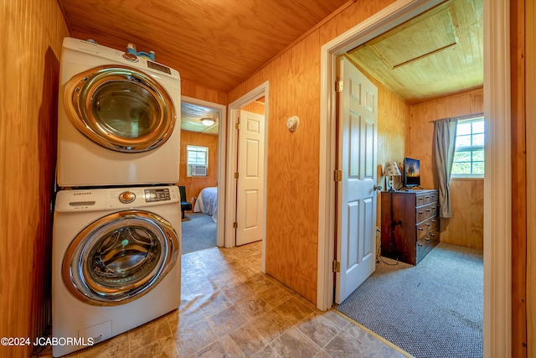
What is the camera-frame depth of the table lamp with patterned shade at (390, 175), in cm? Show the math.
Edge pixels: (389, 161), (394, 190)
Physical span across the line of sight ≈ 37.2 cm
Apparent span = √((394 - 389)² + (190 - 161)²) = 29 px
Focal length ≈ 190 px
Depth = focal length × physical span / apparent span = 190 × 37.2 / 29 = 243.7 cm
